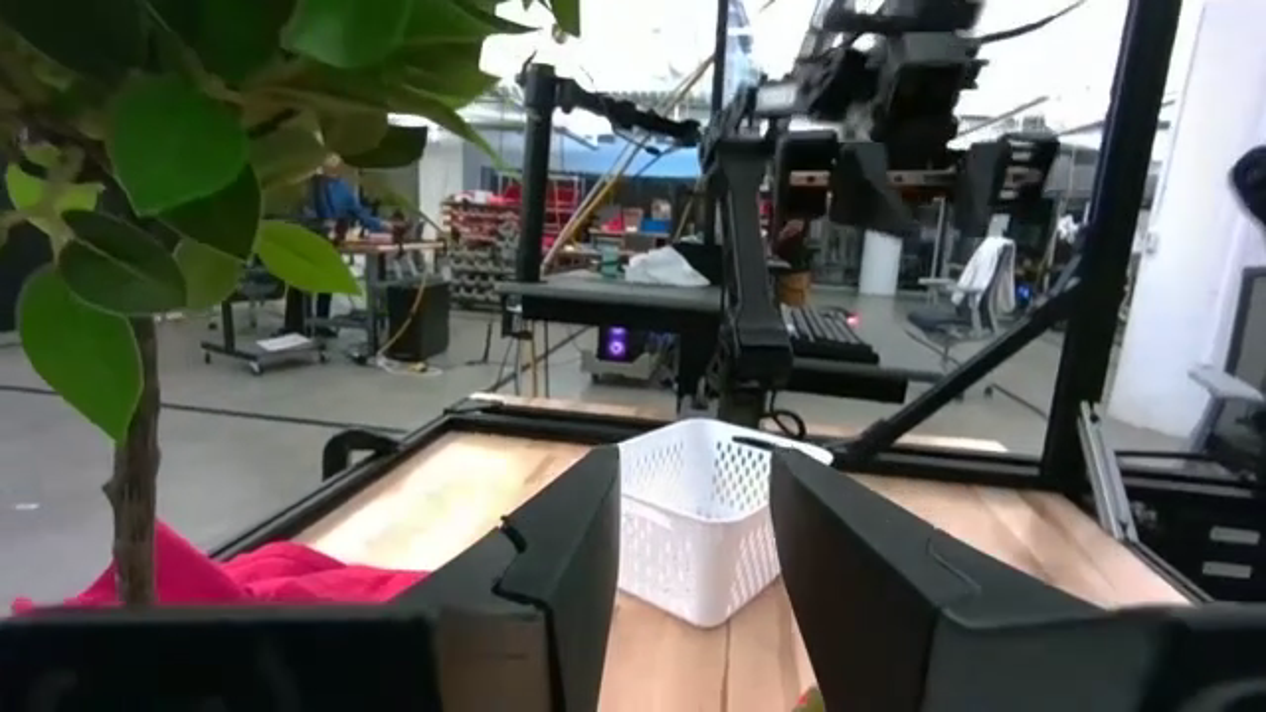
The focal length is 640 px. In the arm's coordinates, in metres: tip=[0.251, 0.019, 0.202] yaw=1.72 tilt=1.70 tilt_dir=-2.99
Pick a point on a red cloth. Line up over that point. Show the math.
Red cloth: at (301, 582)
Where the gripper would land: below the picture
Error right in the picture ≈ -0.205 m
Error up in the picture ≈ 0.242 m
Picture right, in the arm's axes = (cos(yaw), sin(yaw)) = (cos(1.72), sin(1.72)) = (-0.149, 0.989)
Picture up, in the arm's axes = (-sin(yaw), cos(yaw)) = (-0.989, -0.149)
Move = error right × picture right + error up × picture up = -0.205 × (-0.149, 0.989) + 0.242 × (-0.989, -0.149) = (-0.209, -0.239) m
Target = tip + move = (0.251, 0.019) + (-0.209, -0.239) = (0.042, -0.220) m
Distance to move = √((-0.209)² + (-0.239)²) = 0.317 m
Lined up already (within 0.02 m)? 0.317 ≥ 0.02, so no
